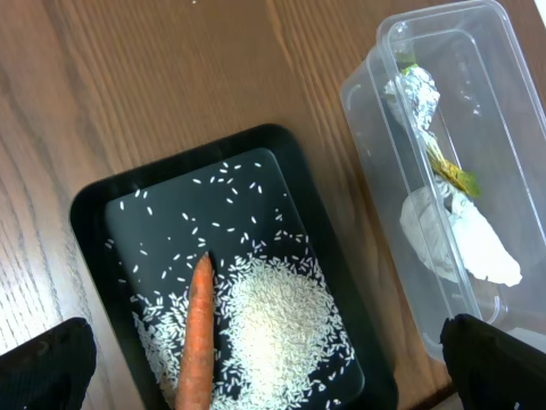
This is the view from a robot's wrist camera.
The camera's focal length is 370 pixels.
Please identify which of the point at <68, 144> and the point at <8, 380> is nearest the camera.
A. the point at <8, 380> B. the point at <68, 144>
A.
Give me the direct distance from the point at <524, 144> to the point at <501, 107>.
A. 2.7 inches B. 1.5 inches
B.
Camera-to-point at <501, 107> range?
A. 8.0 inches B. 13.3 inches
B.
How far off is the point at <96, 84> from whoever took this picture?
A. 6.6 inches B. 12.3 inches
B.
If I'm looking through this camera, how far away is the point at <524, 144>?
A. 20.4 inches B. 13.0 inches
B.
does the point at <373, 68> sit further than 20 inches away from the lens
A. No B. Yes
A.
Estimate the distance from the camera to the point at <282, 357>.
A. 12.9 inches B. 27.4 inches
A.
